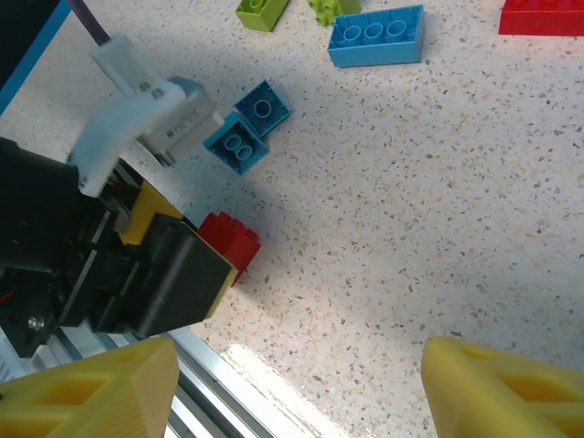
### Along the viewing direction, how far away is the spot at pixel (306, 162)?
Around 268 mm.

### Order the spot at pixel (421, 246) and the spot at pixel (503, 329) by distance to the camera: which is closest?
The spot at pixel (503, 329).

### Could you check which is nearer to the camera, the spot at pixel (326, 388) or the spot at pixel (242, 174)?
The spot at pixel (326, 388).

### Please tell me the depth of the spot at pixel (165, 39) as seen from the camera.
Around 391 mm.

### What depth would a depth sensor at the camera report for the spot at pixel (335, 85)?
Around 280 mm.

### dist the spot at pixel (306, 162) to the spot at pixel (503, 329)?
Around 165 mm.

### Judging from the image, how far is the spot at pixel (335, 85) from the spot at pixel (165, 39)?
Around 227 mm.

